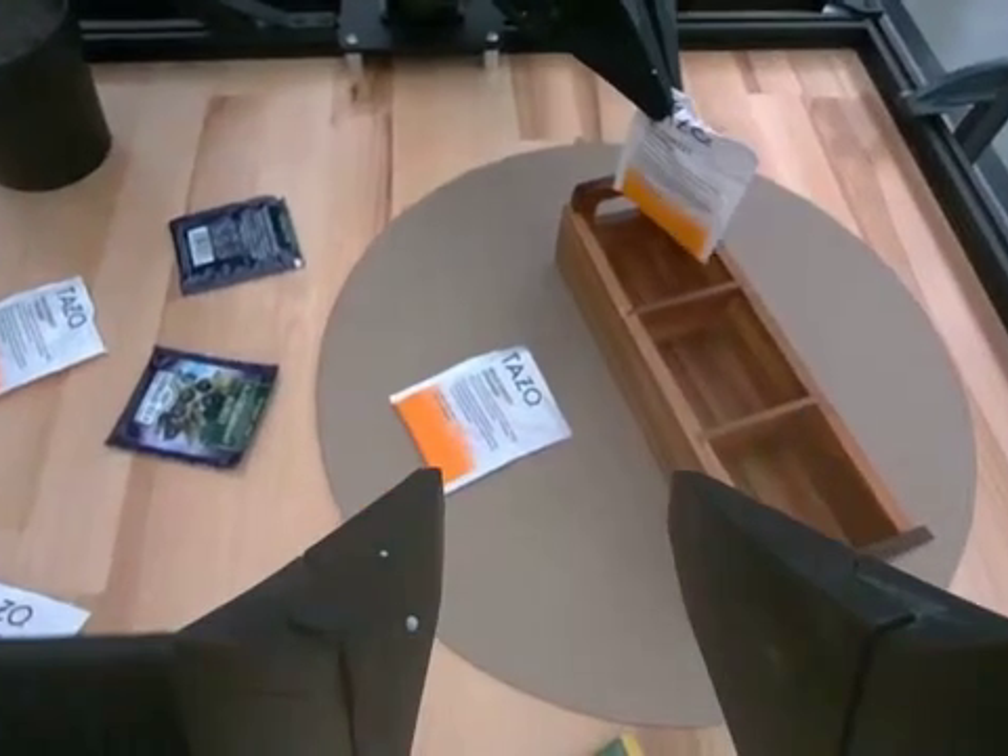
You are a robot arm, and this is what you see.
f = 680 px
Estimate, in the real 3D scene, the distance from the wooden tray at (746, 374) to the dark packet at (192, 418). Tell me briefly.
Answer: Just about 12.3 inches.
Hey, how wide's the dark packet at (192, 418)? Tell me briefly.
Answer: 2.9 inches wide.
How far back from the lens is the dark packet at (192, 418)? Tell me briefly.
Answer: It's roughly 14.7 inches from the lens.
